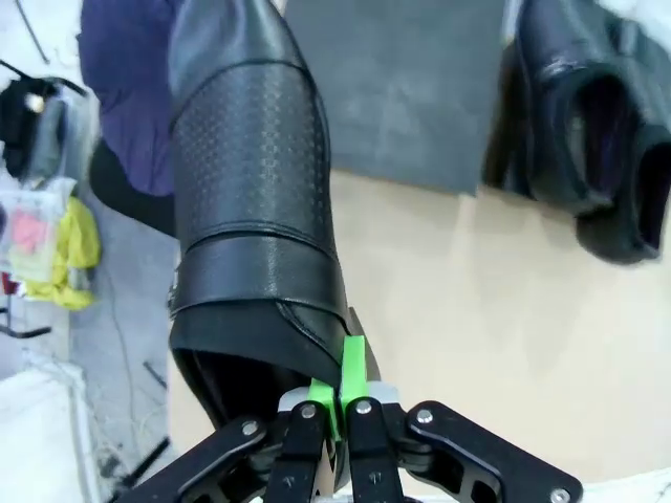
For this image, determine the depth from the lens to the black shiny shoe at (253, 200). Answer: 12.4 cm
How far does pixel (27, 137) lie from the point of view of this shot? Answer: 108.9 cm
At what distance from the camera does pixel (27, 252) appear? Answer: 111.5 cm
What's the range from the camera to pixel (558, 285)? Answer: 40.7 cm
